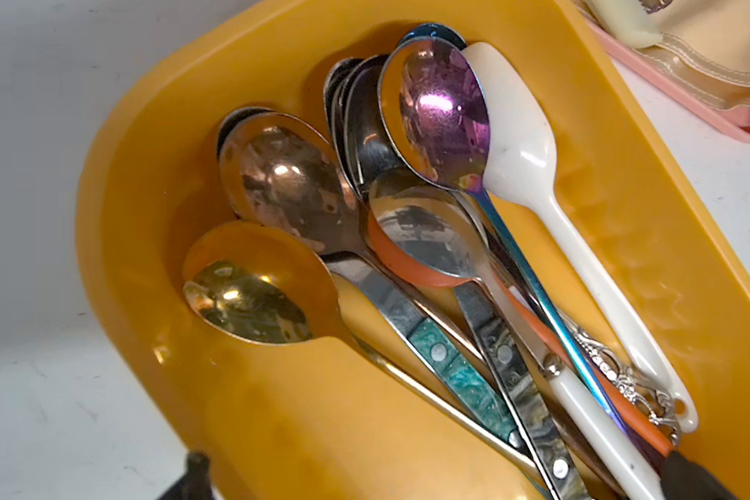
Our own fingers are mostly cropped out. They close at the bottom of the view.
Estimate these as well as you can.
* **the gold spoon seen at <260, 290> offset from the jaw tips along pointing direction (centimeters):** 7.1
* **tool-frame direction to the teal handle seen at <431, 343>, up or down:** down
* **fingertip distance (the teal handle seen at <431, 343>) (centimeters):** 10.1
